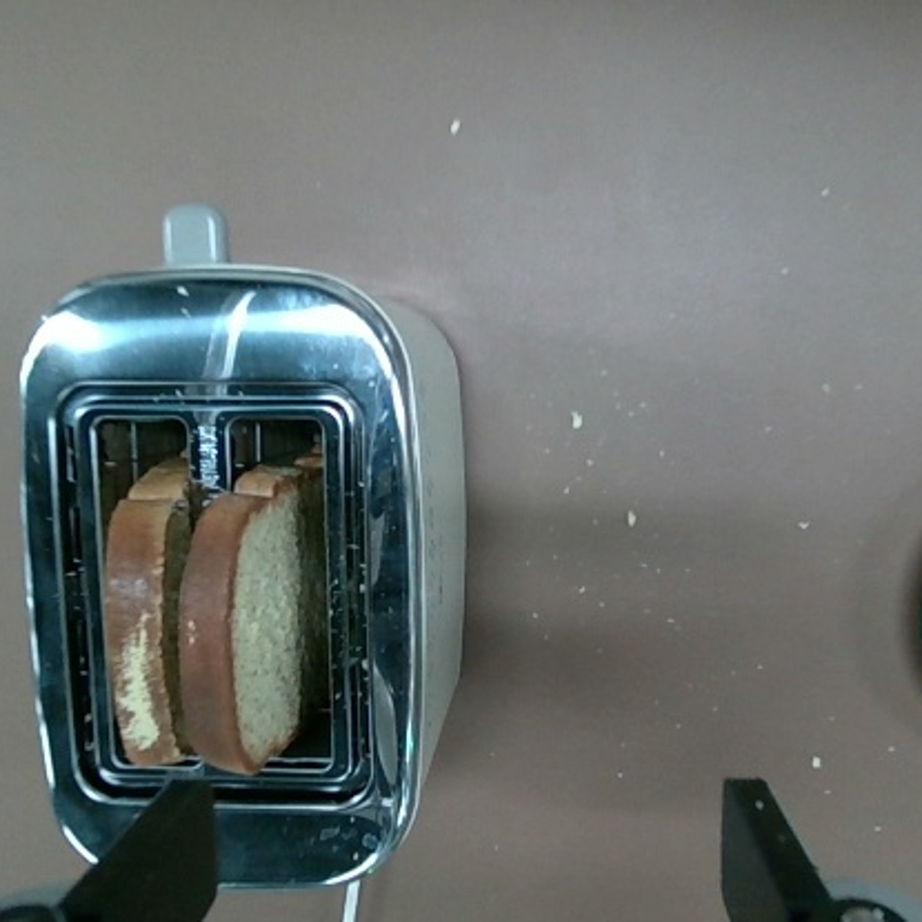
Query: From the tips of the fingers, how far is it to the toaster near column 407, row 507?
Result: That's about 172 millimetres.
